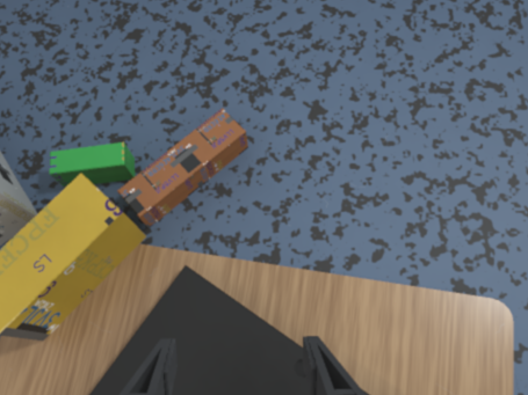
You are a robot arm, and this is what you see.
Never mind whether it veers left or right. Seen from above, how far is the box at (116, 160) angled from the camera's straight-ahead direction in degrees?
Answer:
87°
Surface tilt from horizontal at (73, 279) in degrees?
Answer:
90°
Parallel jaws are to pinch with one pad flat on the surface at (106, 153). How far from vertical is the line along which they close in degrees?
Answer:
0°
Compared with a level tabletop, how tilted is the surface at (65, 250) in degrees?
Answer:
0°
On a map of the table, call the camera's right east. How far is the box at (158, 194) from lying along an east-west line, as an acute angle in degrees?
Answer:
41°
